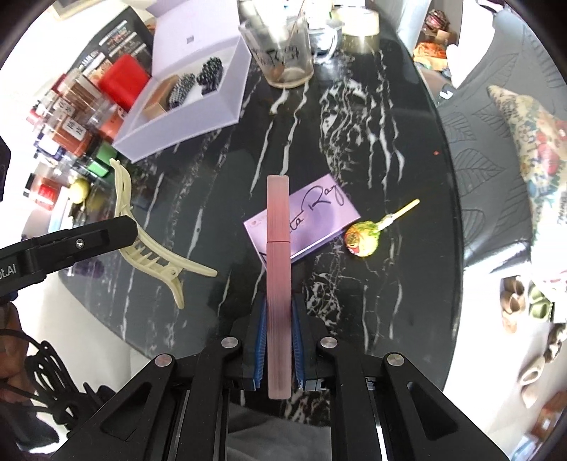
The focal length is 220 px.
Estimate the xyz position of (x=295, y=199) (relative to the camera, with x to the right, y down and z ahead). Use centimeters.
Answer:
(1.4, -3.7, 18.6)

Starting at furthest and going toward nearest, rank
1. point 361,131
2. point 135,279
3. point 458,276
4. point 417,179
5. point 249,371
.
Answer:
point 135,279 > point 361,131 > point 417,179 > point 458,276 > point 249,371

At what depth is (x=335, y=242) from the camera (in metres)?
0.183

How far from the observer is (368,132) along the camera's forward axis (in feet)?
0.667

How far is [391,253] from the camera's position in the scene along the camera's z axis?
0.168 metres

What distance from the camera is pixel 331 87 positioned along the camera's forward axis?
0.776 ft

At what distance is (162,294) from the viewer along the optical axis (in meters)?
0.220

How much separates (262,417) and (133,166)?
16.53 inches

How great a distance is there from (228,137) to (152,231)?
0.157 meters

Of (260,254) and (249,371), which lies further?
(260,254)

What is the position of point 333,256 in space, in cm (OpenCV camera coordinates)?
(4.6, 1.2, 18.1)

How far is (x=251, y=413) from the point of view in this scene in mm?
161

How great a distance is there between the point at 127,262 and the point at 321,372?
0.957 ft

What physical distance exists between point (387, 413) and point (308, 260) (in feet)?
0.470

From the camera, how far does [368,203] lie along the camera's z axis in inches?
7.24

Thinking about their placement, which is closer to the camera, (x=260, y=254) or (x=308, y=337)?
(x=308, y=337)

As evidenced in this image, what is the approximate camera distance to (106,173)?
34.7cm

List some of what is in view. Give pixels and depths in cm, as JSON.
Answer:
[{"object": "lollipop", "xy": [363, 237], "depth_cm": 15.2}, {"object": "pink tube", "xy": [278, 269], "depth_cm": 11.8}, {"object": "lilac card", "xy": [312, 212], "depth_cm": 17.9}]
